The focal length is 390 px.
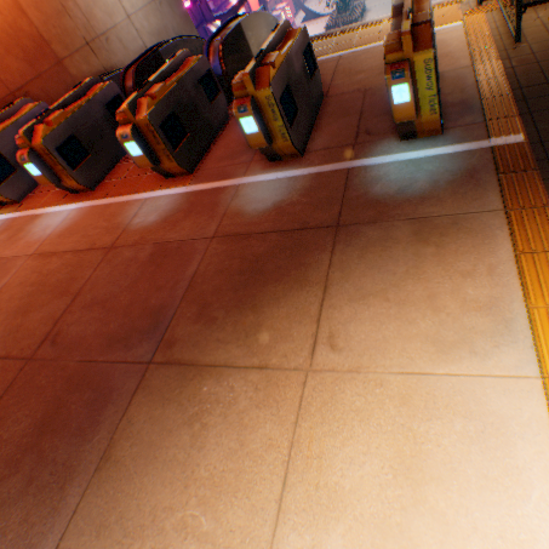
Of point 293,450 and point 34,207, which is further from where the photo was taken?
point 34,207

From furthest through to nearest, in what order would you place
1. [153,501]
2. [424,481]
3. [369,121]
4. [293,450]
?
[369,121] → [153,501] → [293,450] → [424,481]

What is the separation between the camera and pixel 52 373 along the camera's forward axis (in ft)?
13.2

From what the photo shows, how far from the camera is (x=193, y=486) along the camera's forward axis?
2.76 metres

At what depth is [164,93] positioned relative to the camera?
5.20 metres

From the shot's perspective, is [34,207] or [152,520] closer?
[152,520]

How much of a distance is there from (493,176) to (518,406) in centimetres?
219

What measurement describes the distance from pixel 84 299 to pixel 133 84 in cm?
480

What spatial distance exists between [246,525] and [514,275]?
2.44 m

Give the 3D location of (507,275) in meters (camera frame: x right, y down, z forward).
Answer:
(1.75, 0.01, 2.77)

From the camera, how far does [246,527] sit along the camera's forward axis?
2475 millimetres

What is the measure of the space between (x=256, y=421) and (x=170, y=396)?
2.69 feet

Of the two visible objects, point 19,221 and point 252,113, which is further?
point 19,221

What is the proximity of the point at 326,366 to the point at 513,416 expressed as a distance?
4.00 ft

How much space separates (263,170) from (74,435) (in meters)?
3.44

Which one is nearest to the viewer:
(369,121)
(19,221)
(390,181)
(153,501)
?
(153,501)

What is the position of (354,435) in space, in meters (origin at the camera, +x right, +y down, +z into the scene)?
(0.52, 1.00, 2.53)

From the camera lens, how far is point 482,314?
2670mm

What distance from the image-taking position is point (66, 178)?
6.28m

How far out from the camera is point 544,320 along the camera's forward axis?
246 cm

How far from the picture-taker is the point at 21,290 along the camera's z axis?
528 cm

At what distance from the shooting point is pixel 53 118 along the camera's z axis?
596cm

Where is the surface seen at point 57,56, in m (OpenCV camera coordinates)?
(-4.77, -4.86, 8.62)
